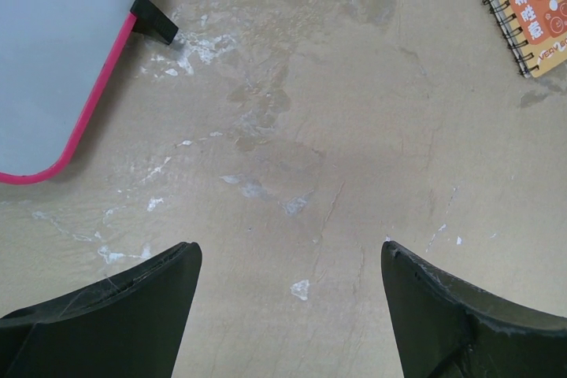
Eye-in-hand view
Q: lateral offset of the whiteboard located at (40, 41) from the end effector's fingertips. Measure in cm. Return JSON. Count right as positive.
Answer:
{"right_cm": -14.1}
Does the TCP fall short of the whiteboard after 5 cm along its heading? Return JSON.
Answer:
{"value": true}
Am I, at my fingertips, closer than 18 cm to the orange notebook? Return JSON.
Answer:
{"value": false}
